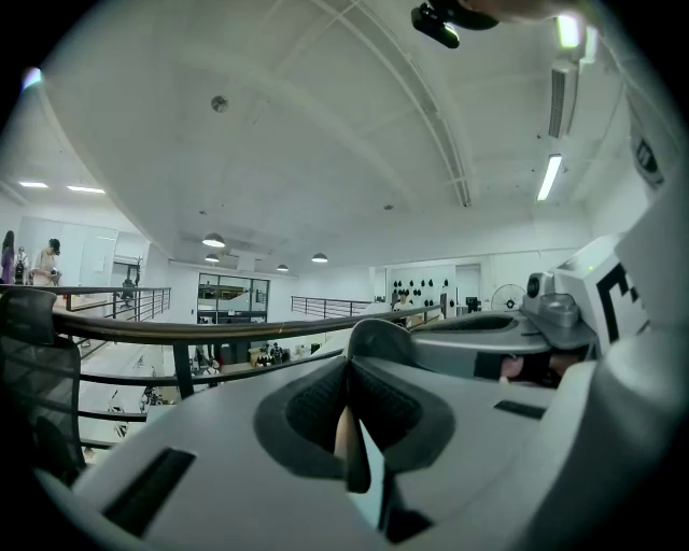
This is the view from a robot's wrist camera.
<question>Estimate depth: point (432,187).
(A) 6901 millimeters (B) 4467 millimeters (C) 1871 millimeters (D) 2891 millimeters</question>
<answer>D</answer>
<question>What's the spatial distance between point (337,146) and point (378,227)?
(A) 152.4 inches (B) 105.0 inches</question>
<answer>B</answer>
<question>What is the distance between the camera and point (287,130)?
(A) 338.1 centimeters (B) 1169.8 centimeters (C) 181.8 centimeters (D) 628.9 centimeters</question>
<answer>C</answer>
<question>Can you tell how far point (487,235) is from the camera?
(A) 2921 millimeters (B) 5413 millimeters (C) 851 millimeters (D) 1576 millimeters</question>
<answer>A</answer>
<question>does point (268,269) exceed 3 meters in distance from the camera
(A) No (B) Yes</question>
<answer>B</answer>
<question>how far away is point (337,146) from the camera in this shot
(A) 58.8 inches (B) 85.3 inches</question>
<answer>B</answer>
